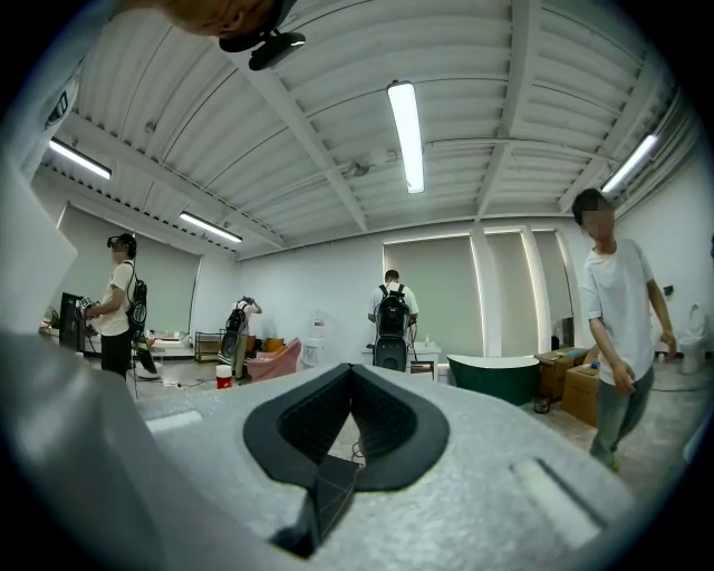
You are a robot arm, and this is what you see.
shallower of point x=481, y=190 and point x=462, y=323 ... point x=481, y=190
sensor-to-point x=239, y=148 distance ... 1.36 m
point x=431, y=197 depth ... 2.30 m
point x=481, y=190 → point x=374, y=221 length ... 1.79 m
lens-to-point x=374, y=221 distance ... 2.90 m
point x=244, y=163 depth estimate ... 1.57 m
